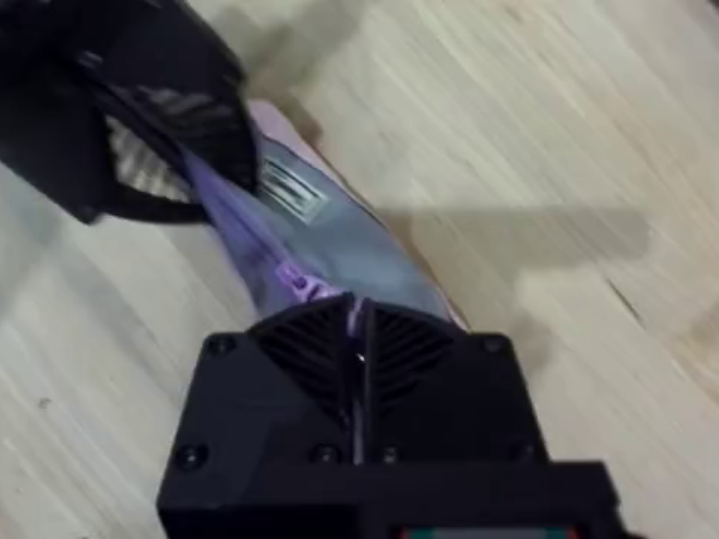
(1) Along the optical axis, what's the offset from point (x=29, y=147) to point (x=135, y=274), in inches?
Solution: 5.9
